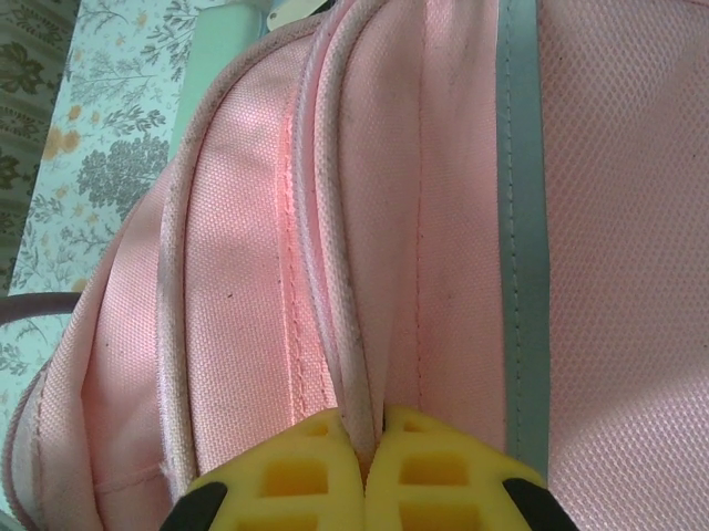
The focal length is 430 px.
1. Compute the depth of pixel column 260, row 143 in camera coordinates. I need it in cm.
I'd say 10.6 cm.
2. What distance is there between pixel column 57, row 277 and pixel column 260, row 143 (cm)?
Roughly 54.2 cm in a straight line.
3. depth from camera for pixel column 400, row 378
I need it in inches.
Maybe 3.7 in.
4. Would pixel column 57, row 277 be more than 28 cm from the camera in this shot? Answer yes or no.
Yes
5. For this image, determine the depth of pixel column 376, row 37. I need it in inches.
Its depth is about 3.6 in.
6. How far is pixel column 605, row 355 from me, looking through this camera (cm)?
Estimated at 9.5 cm.
